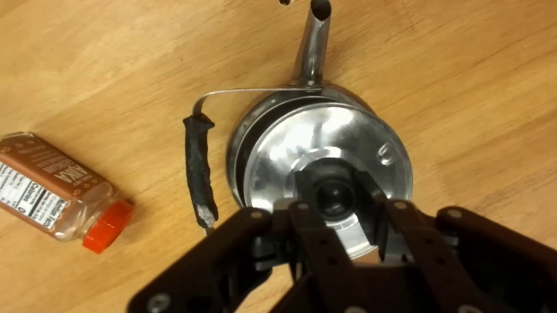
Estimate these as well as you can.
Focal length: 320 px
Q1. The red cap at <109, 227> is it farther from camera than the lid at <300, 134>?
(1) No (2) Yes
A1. 2

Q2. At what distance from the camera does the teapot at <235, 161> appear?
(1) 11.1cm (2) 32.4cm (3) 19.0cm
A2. 3

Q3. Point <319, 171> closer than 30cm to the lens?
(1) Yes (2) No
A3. 1

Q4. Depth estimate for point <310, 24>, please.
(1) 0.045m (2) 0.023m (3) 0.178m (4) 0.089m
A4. 3

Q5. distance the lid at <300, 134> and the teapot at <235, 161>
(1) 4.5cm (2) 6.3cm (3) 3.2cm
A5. 1

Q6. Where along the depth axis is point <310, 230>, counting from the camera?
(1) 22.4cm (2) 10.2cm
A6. 2

